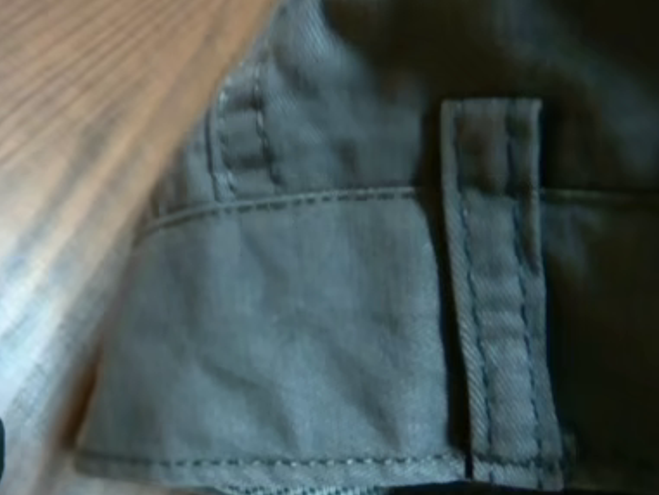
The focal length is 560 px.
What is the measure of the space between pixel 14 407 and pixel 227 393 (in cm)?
7.1

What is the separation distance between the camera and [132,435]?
100 mm

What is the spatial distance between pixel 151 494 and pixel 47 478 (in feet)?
0.085

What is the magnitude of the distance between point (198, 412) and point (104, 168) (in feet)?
0.321

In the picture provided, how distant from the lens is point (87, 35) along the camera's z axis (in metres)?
0.177

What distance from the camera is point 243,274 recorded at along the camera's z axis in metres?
0.101

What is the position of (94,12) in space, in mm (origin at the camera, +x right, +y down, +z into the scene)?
(-80, -80, 182)

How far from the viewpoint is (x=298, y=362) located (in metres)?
0.095

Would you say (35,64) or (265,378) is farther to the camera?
(35,64)

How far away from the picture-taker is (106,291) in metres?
0.152

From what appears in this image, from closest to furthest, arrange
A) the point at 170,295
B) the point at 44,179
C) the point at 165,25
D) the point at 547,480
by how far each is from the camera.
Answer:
the point at 547,480 < the point at 170,295 < the point at 44,179 < the point at 165,25

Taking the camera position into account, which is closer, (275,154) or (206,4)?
(275,154)

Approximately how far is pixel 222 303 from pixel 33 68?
11.6 cm

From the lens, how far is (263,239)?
0.336 ft

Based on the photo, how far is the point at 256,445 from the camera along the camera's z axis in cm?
9.2

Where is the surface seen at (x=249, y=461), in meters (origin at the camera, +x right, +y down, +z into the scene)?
(-0.013, 0.035, 0.092)

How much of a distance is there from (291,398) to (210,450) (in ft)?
0.054

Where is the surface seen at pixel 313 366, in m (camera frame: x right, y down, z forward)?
(-0.003, 0.020, 0.094)

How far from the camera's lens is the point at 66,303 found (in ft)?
0.476

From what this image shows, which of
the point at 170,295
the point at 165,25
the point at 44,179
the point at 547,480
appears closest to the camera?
the point at 547,480

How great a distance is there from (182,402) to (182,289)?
20 millimetres

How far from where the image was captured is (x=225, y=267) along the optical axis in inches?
4.01
